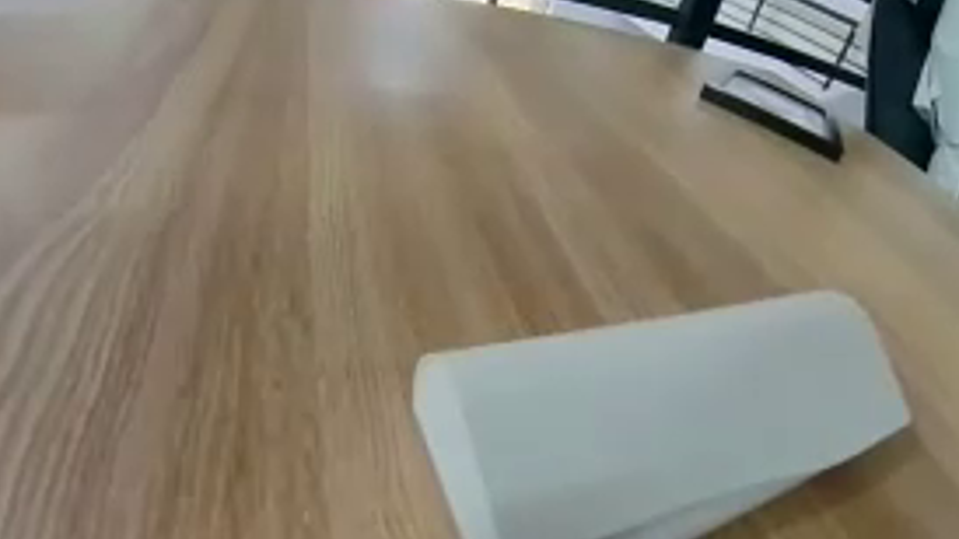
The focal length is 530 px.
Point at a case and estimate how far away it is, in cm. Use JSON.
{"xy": [666, 407], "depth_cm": 13.8}
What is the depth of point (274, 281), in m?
0.168
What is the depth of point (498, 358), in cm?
13.3
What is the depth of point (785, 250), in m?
0.283
